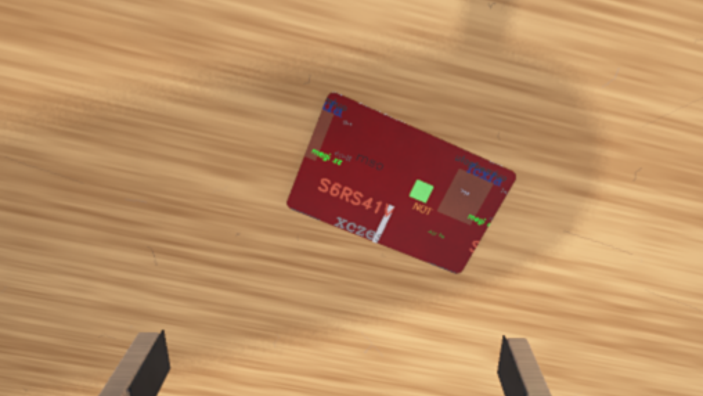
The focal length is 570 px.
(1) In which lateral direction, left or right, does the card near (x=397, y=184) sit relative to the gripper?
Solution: Right.
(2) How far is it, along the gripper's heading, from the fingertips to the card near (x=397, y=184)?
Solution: 9.5cm.
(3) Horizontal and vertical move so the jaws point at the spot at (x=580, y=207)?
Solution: 10.3cm right / 0.7cm up.
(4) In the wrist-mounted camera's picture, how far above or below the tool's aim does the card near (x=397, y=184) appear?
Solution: 1.8cm up.
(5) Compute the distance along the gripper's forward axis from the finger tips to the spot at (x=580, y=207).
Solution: 9.5cm.
